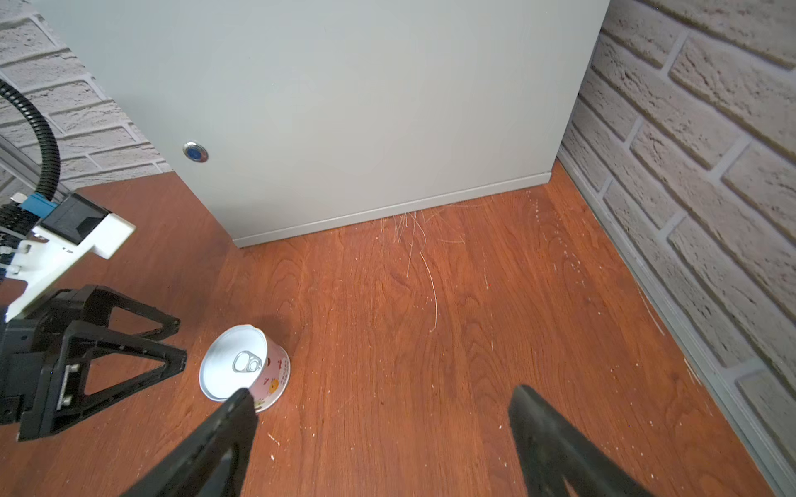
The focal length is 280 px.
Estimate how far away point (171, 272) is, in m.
0.482
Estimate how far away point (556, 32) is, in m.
0.298
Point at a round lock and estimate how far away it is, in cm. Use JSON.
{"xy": [195, 150], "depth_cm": 34.9}
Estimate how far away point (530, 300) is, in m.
0.346
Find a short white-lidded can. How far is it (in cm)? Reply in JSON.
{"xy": [244, 361], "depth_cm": 29.9}
